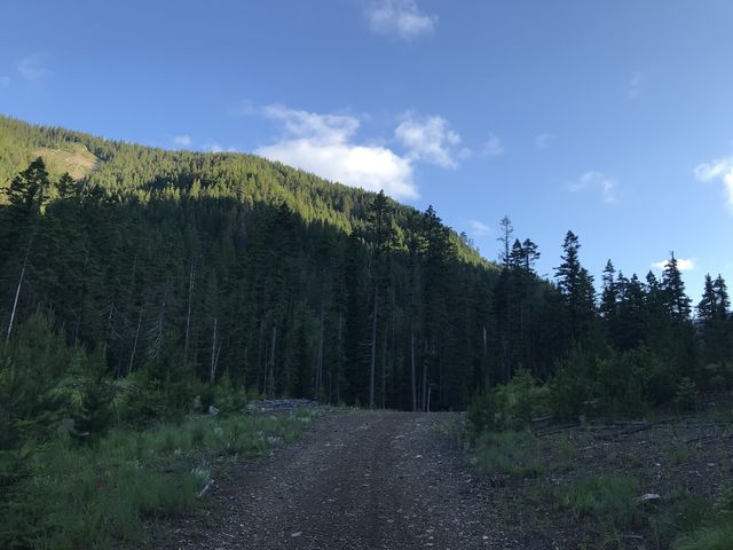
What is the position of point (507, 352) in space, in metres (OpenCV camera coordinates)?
(17.06, 9.32, 56.94)

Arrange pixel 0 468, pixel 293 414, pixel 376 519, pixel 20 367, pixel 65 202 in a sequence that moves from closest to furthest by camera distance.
pixel 0 468
pixel 376 519
pixel 20 367
pixel 293 414
pixel 65 202

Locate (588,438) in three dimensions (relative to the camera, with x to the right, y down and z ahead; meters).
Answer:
(5.65, 4.16, 12.04)

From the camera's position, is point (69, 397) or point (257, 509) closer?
point (257, 509)

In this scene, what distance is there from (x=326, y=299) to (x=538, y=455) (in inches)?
1577

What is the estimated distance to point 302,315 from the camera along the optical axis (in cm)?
6338

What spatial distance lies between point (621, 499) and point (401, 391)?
150 ft

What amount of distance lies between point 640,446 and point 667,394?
627 cm

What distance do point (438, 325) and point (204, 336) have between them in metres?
30.5

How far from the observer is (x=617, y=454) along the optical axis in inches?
389

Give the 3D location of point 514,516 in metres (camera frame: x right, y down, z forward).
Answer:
(2.42, 3.93, 7.70)

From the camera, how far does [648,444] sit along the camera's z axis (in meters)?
10.5

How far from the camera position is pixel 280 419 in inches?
728

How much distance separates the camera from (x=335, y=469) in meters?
11.3

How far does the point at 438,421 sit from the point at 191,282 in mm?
41455

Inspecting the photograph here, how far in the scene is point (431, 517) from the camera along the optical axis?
7.93m

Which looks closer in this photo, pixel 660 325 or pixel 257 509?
pixel 257 509

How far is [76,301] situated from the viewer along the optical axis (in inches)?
1948

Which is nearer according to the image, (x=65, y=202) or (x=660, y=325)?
(x=660, y=325)

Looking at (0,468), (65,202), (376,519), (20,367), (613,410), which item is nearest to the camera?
(0,468)

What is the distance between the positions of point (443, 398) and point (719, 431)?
47047 millimetres

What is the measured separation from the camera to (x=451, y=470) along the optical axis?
11.2 metres

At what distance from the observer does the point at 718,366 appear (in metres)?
15.3
